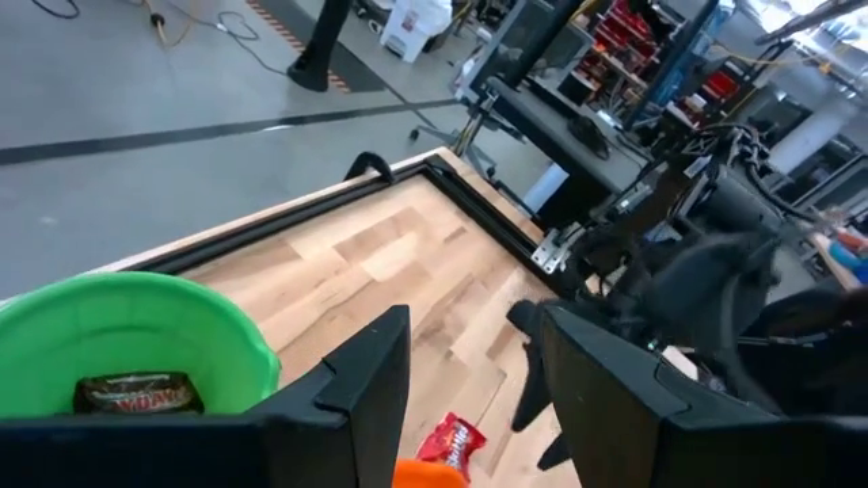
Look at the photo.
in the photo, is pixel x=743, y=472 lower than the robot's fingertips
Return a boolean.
True
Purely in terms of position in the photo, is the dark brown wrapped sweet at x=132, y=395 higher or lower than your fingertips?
Lower
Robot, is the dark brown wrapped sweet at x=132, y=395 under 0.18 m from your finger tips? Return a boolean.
False
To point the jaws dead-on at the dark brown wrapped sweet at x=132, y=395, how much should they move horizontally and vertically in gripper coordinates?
0.246 m left / 0.165 m down
